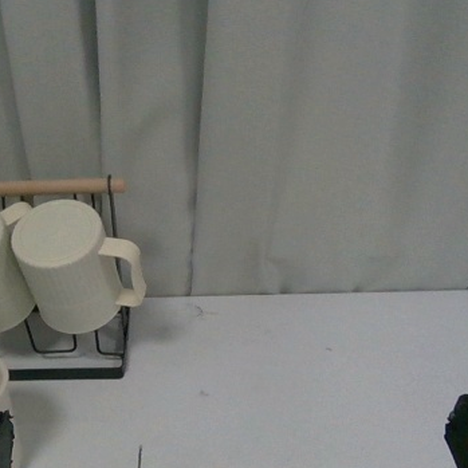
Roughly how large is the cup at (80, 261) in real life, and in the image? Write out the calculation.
Actual size ≈ 11.6 cm
Edge pixels: (53, 201), (107, 321)
Size in pixels = √((107 - 53)² + (321 - 201)²) = 132 px
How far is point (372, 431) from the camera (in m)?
0.451
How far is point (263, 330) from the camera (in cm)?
58.0
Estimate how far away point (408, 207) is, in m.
0.569
